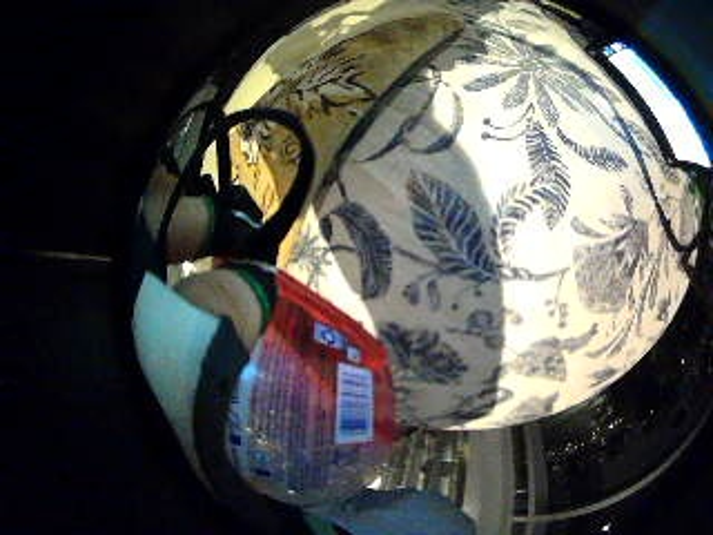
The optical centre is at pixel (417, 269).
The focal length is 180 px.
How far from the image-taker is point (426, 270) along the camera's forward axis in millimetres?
121

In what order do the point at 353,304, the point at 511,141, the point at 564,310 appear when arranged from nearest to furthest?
the point at 511,141
the point at 564,310
the point at 353,304

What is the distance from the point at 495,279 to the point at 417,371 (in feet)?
0.38

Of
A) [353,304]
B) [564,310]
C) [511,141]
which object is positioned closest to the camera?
[511,141]

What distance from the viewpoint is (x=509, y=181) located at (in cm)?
8.4

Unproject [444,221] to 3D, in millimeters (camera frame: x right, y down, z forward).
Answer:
(16, -29, 106)

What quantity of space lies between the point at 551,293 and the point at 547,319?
24 millimetres

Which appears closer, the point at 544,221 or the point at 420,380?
the point at 544,221

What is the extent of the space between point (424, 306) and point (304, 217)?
120mm

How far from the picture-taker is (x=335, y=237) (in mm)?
128

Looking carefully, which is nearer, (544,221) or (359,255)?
(544,221)

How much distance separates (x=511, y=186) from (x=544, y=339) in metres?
0.12

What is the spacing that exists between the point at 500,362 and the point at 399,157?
17.4 cm

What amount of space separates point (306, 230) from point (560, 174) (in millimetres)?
183

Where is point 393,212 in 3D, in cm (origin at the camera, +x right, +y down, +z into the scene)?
(-1.6, -3.6, 11.1)

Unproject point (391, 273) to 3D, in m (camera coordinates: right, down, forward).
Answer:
(-0.019, 0.002, 0.128)

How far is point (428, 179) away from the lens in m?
0.10

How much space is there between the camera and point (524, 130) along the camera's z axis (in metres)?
0.07

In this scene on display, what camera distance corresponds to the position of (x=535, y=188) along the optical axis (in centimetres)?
8.1

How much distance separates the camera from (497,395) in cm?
15.3

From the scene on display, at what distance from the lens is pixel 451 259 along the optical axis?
0.376ft

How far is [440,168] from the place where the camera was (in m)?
0.09

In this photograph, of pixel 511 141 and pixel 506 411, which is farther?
pixel 506 411
